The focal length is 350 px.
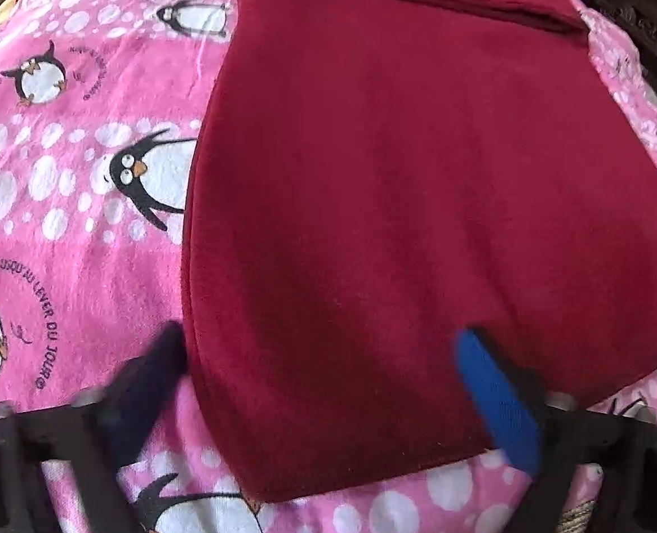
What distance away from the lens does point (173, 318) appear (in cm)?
11.7

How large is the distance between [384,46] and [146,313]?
196mm

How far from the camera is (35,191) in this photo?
112 millimetres

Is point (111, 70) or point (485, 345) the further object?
point (111, 70)

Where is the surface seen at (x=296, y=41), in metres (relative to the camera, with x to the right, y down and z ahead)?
(-0.018, -0.127, 0.167)

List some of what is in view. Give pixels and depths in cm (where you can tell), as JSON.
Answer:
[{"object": "dark red garment", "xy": [413, 184], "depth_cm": 14.4}, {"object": "pink penguin blanket", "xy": [18, 184]}]

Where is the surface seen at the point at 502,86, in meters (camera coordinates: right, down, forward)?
(0.115, -0.115, 0.184)

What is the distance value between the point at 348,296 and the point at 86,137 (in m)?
0.138

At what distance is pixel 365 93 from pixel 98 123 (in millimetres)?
134

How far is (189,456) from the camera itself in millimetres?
97

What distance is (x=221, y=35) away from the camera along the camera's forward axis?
173 millimetres

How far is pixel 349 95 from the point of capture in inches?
6.14

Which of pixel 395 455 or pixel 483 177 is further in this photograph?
pixel 483 177

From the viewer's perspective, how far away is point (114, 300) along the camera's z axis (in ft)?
0.370

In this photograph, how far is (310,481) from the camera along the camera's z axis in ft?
0.319

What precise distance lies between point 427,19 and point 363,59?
0.340 feet

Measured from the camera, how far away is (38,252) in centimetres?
10.8

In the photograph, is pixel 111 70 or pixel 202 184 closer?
pixel 202 184
